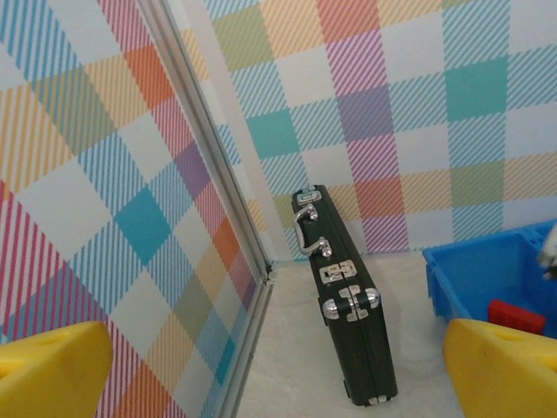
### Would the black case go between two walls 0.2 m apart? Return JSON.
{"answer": true}

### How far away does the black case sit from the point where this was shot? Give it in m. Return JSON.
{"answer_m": 0.366}

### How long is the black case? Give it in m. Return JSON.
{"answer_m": 0.337}

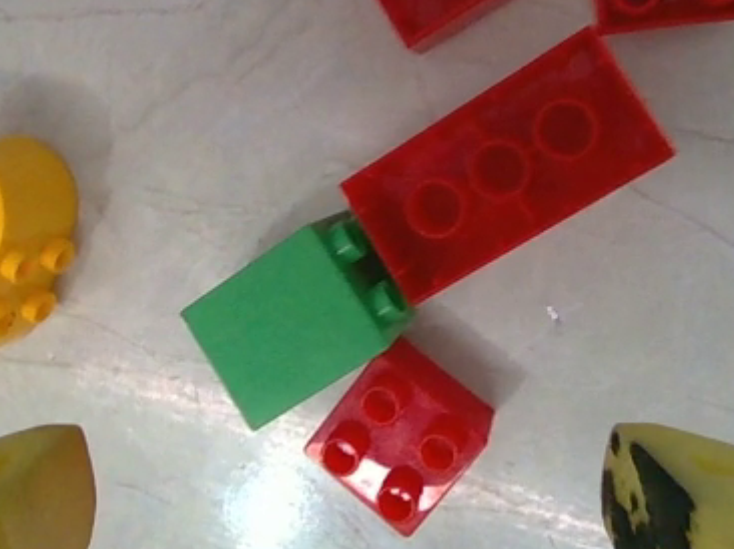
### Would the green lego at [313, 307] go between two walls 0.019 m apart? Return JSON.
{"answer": false}

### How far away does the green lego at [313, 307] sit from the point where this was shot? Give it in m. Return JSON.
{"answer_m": 0.170}

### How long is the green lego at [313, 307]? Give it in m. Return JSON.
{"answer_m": 0.044}

